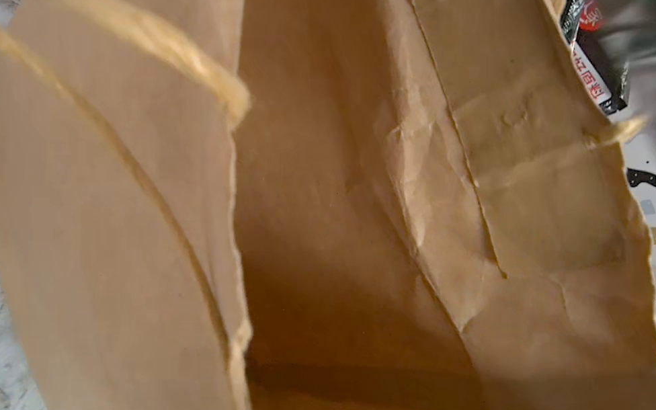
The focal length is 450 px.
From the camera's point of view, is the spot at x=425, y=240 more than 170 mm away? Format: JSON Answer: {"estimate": true}
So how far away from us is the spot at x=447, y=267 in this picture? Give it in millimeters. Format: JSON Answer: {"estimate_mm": 224}
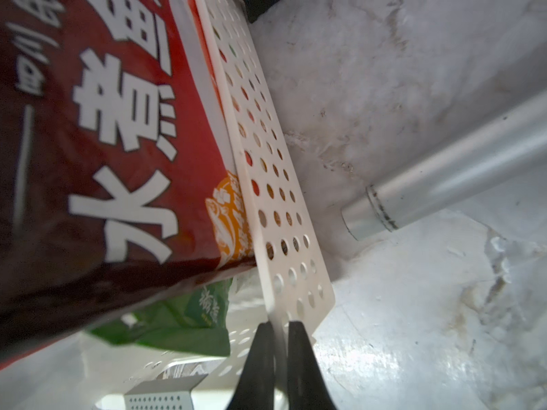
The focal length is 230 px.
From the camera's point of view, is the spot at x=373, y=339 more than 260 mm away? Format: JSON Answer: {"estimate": false}
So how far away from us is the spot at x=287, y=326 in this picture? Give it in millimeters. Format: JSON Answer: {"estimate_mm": 90}
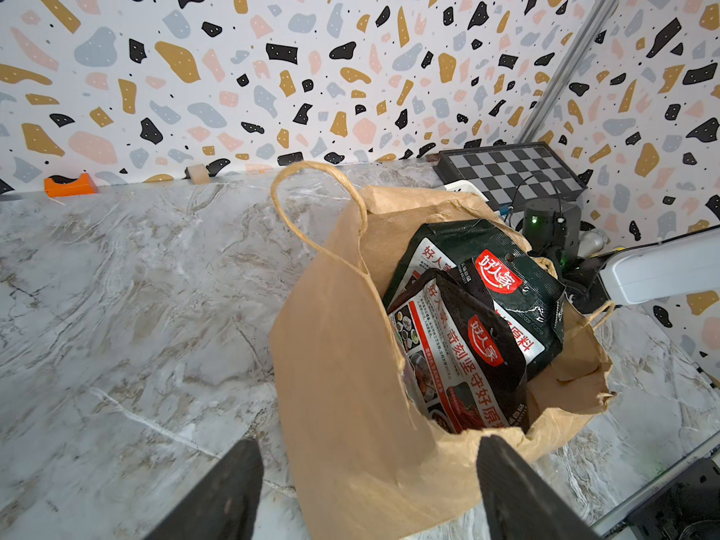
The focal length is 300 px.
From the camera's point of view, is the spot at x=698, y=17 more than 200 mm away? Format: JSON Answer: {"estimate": true}
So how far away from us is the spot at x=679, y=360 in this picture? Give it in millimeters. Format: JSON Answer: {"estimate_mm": 553}
